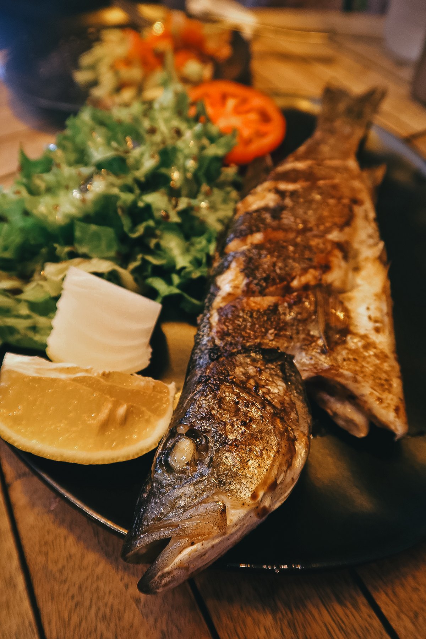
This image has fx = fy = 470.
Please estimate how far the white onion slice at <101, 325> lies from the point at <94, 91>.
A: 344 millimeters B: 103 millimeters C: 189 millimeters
C
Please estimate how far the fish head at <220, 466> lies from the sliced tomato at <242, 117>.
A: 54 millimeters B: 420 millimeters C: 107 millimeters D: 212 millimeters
D
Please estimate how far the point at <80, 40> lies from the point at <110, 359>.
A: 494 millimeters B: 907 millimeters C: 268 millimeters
C
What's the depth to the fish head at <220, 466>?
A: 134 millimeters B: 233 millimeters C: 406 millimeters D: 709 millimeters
A
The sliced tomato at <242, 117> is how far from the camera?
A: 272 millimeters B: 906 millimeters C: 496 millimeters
A
